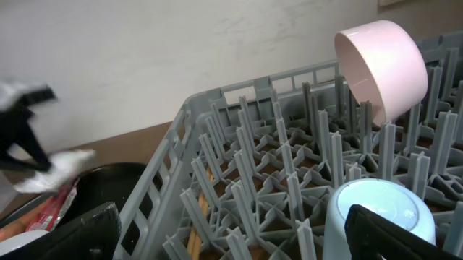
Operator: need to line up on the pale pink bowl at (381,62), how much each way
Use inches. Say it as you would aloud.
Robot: right by six inches / up by one inch
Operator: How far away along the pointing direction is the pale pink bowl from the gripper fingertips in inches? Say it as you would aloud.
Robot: six inches
